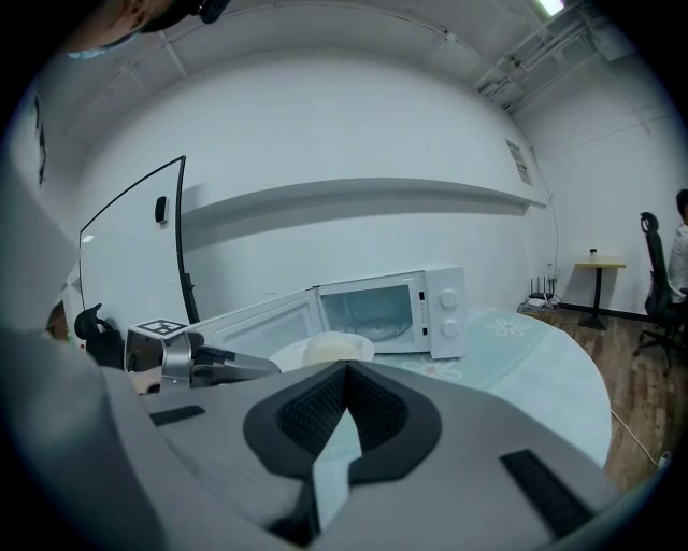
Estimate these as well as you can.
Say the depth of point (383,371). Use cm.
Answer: 8.6 cm
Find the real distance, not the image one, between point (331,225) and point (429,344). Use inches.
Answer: 29.8 in
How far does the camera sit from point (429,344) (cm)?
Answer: 41.3 cm
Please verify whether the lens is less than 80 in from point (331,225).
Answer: yes
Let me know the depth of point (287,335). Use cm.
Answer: 41.8 cm
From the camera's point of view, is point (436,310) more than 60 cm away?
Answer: no
